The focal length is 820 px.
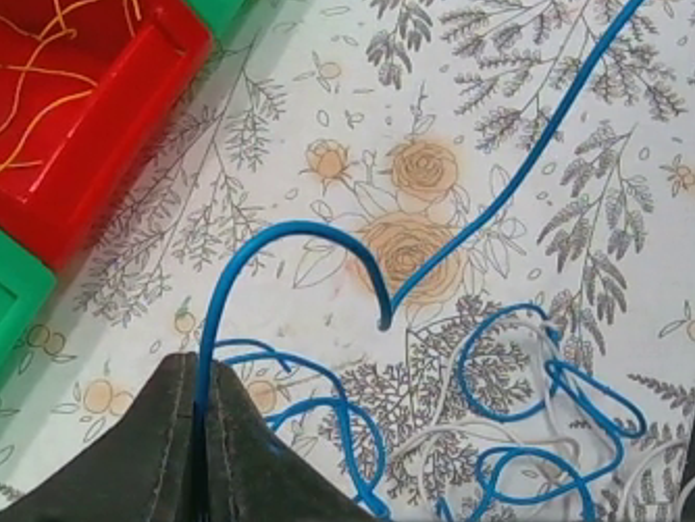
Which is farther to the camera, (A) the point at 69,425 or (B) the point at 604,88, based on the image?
(B) the point at 604,88

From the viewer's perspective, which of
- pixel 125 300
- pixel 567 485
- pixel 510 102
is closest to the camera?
pixel 567 485

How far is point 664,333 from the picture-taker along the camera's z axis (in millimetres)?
309

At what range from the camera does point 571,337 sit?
0.308 meters

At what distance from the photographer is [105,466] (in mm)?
89

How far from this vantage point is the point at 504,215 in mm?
331

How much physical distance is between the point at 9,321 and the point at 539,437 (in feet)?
0.618

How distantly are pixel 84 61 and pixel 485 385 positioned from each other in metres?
0.226

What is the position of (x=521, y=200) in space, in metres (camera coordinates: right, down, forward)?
(0.066, -0.023, 0.334)

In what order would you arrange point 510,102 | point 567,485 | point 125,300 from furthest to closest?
point 510,102
point 125,300
point 567,485

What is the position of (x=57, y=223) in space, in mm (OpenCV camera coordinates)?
(-106, -14, 287)

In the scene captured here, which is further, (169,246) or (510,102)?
(510,102)

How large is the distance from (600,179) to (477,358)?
3.57 inches

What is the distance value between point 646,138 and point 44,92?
0.256 metres

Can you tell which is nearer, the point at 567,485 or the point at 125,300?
the point at 567,485

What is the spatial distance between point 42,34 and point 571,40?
236mm

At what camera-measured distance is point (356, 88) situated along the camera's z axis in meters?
0.360

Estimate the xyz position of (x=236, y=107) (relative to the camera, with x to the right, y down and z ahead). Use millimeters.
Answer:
(-49, -67, 356)

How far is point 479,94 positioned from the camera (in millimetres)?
358

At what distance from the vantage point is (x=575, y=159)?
0.343 m

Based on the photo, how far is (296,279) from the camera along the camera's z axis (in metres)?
0.318

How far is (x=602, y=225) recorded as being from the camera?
329 millimetres

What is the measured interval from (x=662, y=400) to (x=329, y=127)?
0.163m
